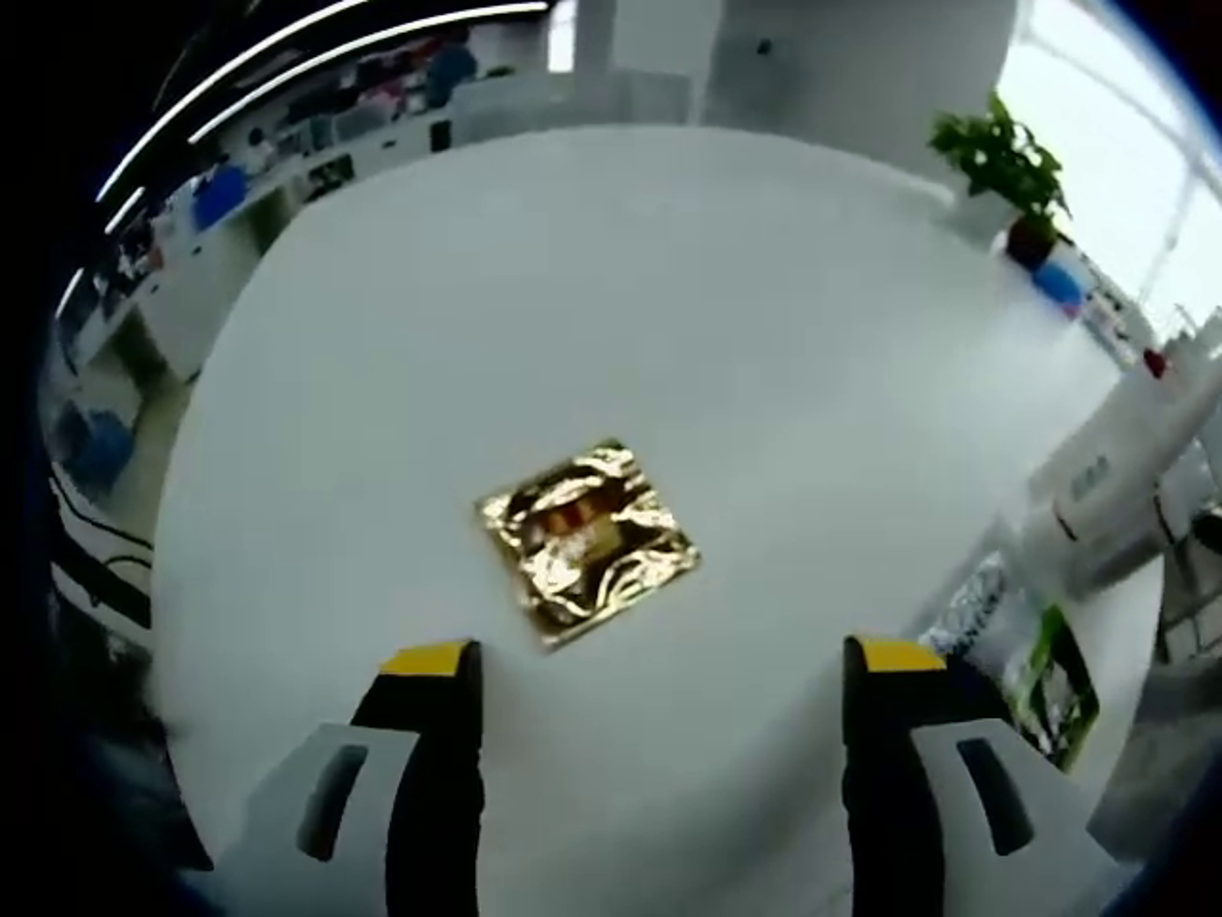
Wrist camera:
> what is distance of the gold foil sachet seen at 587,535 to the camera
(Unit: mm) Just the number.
144
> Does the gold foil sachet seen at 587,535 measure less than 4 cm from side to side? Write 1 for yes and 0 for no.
0
